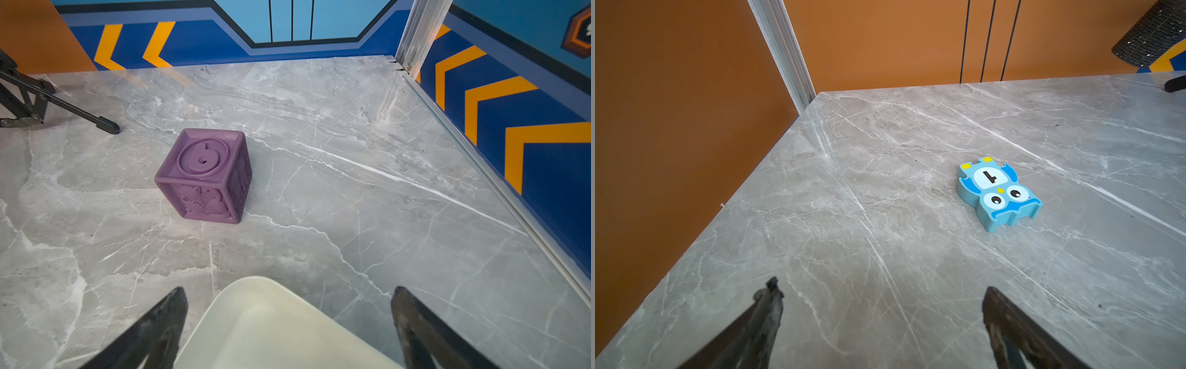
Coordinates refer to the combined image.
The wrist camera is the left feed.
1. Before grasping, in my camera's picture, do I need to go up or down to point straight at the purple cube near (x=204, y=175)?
up
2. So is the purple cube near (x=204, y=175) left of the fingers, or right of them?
left
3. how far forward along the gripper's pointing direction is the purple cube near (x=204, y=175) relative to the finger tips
76mm
